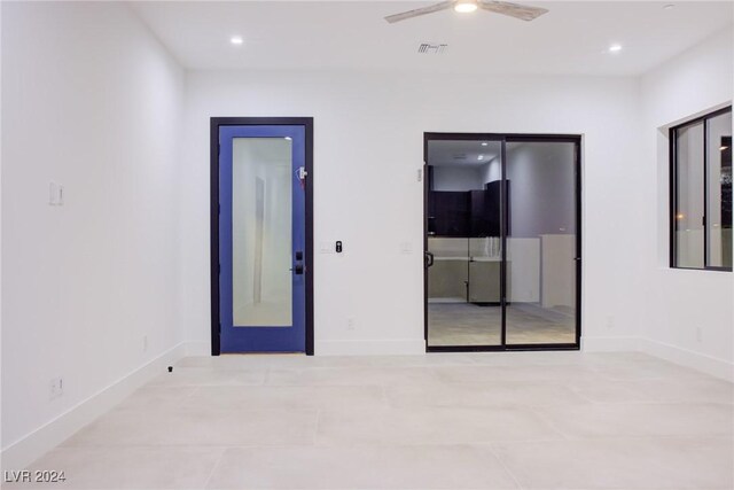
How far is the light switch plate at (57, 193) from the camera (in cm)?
258.4
